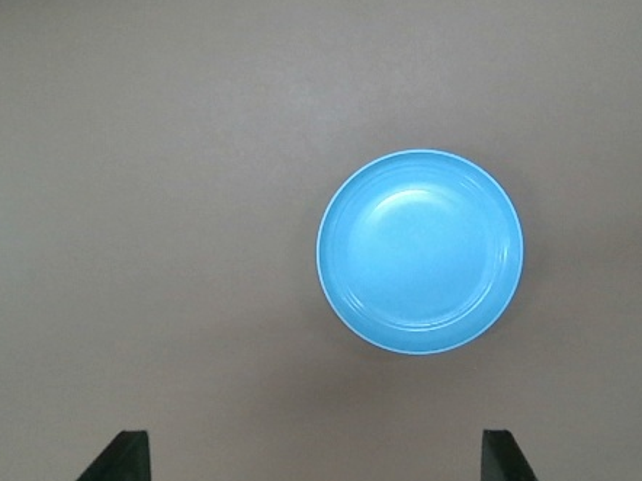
Measured from the camera, the blue plate at 420,250 is 54.9 cm away.
From where the picture was taken, the point at 89,329 is about 58.9 cm away.
The camera sees the point at 398,365 at a depth of 57.1 cm.
Measured from the camera, the point at 138,217 is 57.2 cm away.
The point at 196,284 appears at a camera distance of 57.6 cm.
